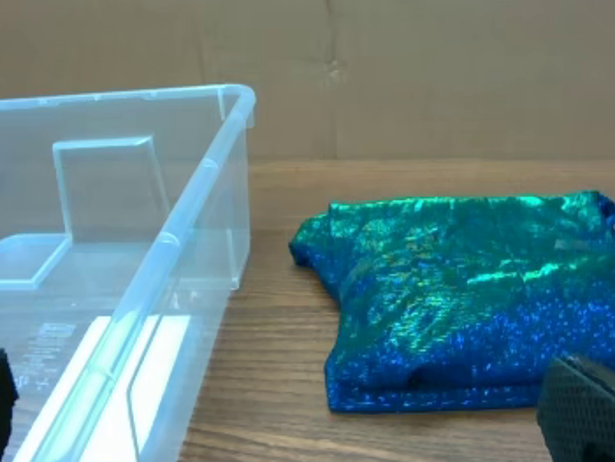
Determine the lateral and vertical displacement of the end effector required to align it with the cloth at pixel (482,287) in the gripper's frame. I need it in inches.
4.6 to the right / 4.9 down
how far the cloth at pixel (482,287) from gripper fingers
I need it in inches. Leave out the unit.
10.4
